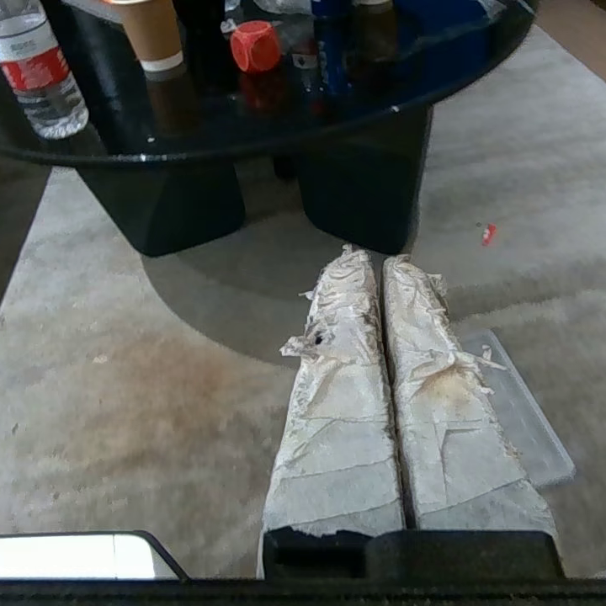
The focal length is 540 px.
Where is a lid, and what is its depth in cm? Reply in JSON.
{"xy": [529, 429], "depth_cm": 78.3}
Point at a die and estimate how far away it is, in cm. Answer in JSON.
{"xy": [256, 45], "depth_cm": 68.3}
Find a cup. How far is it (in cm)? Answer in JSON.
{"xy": [151, 34], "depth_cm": 71.4}
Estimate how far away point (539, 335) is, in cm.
89.4
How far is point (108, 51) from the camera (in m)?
0.837
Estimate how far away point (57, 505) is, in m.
0.791
